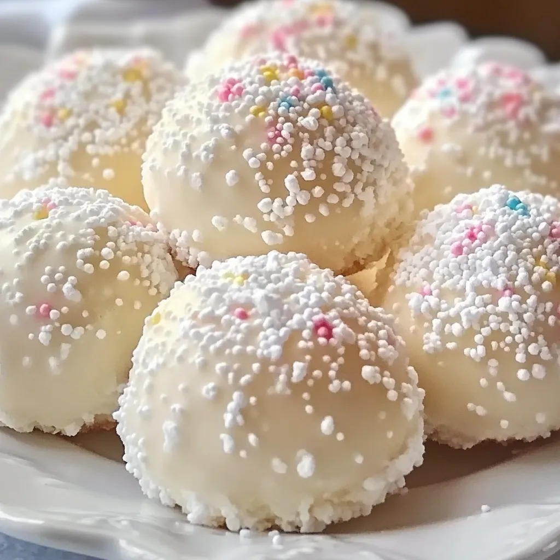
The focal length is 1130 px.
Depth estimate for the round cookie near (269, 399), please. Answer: Around 0.151 m
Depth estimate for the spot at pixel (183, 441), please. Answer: Around 0.151 m
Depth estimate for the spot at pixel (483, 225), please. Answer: Around 0.174 m
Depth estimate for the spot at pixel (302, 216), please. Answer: Around 0.171 m
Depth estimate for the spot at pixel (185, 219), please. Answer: Around 0.174 m
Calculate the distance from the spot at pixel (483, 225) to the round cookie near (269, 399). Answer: Around 0.047 m
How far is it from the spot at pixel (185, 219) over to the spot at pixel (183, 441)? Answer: Around 0.038 m
